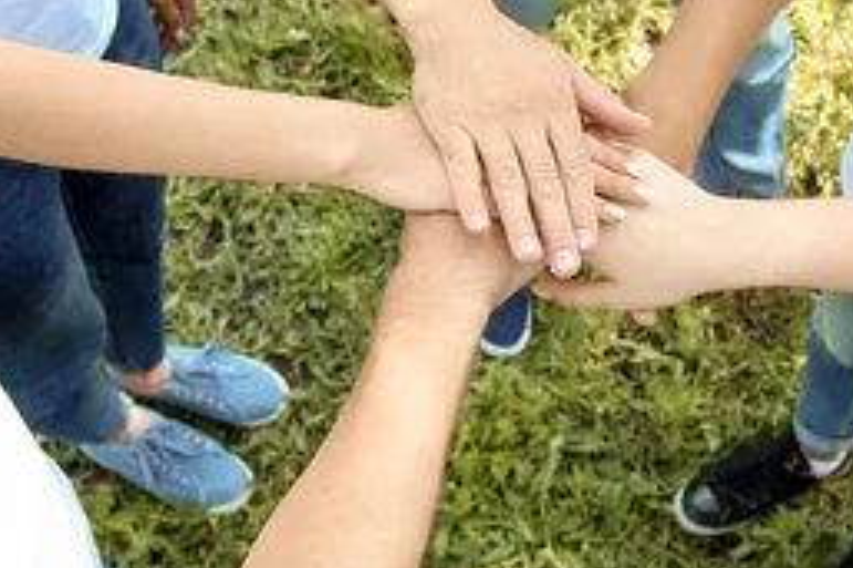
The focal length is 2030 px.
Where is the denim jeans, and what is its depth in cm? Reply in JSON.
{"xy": [38, 264], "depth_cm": 197.2}
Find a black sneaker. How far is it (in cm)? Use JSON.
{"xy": [745, 486], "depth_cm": 241.5}
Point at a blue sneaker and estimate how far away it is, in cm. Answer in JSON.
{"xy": [217, 386], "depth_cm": 247.7}
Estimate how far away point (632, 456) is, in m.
2.504
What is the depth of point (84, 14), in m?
1.957
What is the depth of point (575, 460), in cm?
250.2
